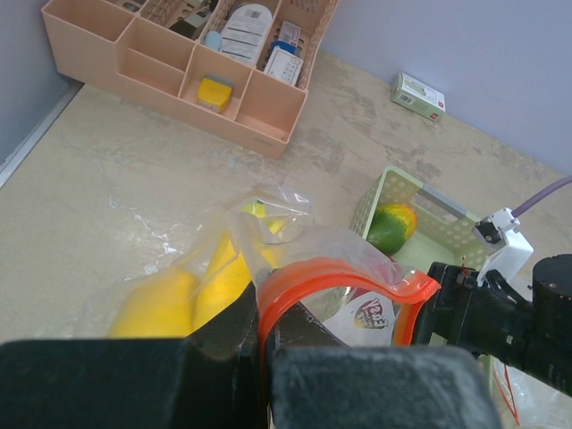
Question: What's the distance from my viewpoint to the spot at (51, 63) (cm)?
Answer: The depth is 45.2 cm.

Question: What's the distance from my viewpoint to the spot at (295, 105) (cm)?
Answer: The depth is 51.0 cm.

Question: What's the distance from my viewpoint to the spot at (106, 110) (cm)?
Answer: The depth is 46.7 cm.

Question: What's the distance from my viewpoint to the spot at (226, 84) (cm)?
Answer: The depth is 49.8 cm.

Question: What's the distance from my viewpoint to the spot at (277, 175) (cm)?
Answer: The depth is 52.2 cm.

Question: What's the distance from my viewpoint to the spot at (88, 134) (cm)?
Answer: The depth is 44.2 cm.

Question: What's the straight distance from the spot at (295, 105) over to the spot at (88, 134) (cm)?
Answer: That's roughly 28.0 cm.

